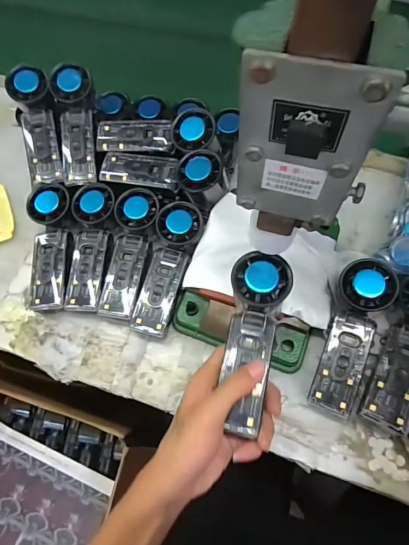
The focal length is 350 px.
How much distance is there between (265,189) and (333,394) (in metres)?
0.235

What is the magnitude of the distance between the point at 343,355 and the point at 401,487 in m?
0.136

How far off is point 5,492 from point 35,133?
2.541 ft

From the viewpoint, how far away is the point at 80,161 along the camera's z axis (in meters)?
0.463

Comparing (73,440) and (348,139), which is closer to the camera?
(348,139)

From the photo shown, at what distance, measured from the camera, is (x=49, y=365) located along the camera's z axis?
0.426 metres

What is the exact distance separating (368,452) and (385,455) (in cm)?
1.6

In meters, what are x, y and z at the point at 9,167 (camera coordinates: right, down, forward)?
(-0.300, -0.162, 0.540)

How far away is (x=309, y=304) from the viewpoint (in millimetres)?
385

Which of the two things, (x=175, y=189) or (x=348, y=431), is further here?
(x=175, y=189)

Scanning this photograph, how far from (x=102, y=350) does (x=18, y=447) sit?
23.23 inches

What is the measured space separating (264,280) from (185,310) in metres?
0.121

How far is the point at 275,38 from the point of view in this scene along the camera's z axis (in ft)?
0.543

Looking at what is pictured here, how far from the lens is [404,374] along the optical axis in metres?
0.340

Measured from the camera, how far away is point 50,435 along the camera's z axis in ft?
2.758

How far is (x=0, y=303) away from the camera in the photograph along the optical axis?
1.514 feet

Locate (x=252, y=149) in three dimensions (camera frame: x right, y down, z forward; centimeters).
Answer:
(2.9, -7.6, 21.7)

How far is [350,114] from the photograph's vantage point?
0.582ft

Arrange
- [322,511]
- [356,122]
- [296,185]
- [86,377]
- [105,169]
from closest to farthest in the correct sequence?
[356,122]
[296,185]
[86,377]
[105,169]
[322,511]

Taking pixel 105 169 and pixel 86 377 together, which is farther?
pixel 105 169

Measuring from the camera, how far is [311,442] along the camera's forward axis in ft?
1.205

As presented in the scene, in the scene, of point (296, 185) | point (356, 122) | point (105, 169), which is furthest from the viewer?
point (105, 169)

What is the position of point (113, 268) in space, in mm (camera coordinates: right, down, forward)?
(-111, -4, 430)
